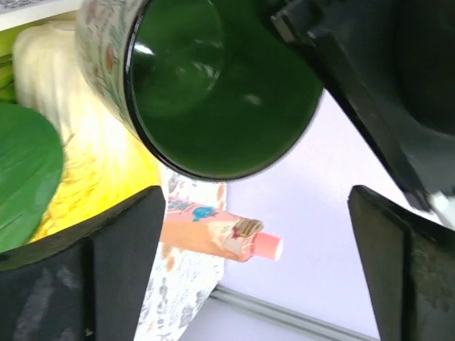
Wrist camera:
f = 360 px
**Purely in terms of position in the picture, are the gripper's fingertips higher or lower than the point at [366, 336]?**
higher

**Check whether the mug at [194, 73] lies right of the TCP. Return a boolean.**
false

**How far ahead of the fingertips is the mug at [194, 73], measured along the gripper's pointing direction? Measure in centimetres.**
8.4

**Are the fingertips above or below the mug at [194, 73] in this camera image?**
below

